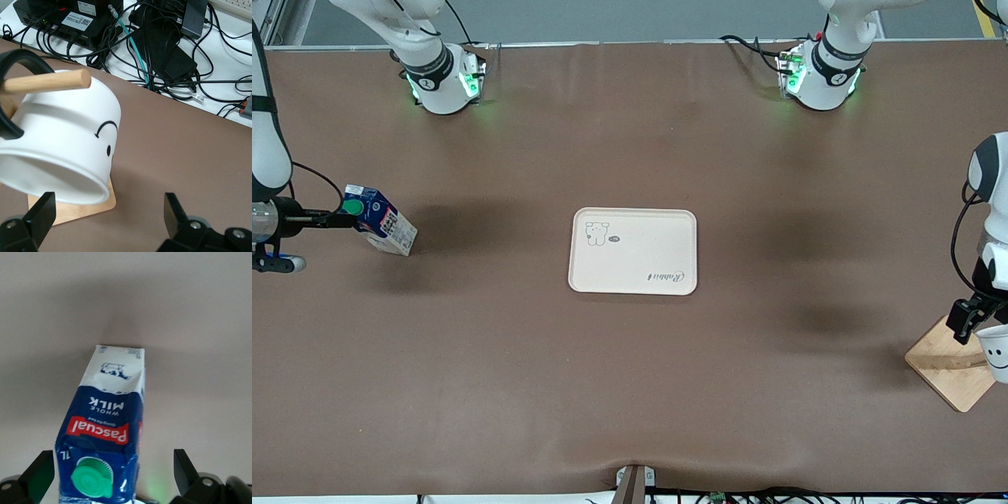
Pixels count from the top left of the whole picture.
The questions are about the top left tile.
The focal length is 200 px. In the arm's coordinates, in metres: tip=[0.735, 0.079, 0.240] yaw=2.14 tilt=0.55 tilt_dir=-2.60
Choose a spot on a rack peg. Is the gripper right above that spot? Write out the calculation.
Rack peg: pixel (47, 82)
Going straight down, the gripper lands at: (115, 218)
Offset right in the picture ≈ -0.030 m
Offset up in the picture ≈ 0.052 m
Picture right, in the arm's axes = (cos(yaw), sin(yaw)) = (cos(2.14), sin(2.14)) = (-0.539, 0.842)
Picture up, in the arm's axes = (-sin(yaw), cos(yaw)) = (-0.842, -0.539)
Move = offset right × picture right + offset up × picture up = -0.030 × (-0.539, 0.842) + 0.052 × (-0.842, -0.539) = (-0.028, -0.053) m
Target = tip + move = (0.735, 0.079) + (-0.028, -0.053) = (0.707, 0.026) m
Length of the move = √((-0.028)² + (-0.053)²) = 0.060 m
Lined up (within 0.02 m)? 0.060 ≥ 0.02, so no
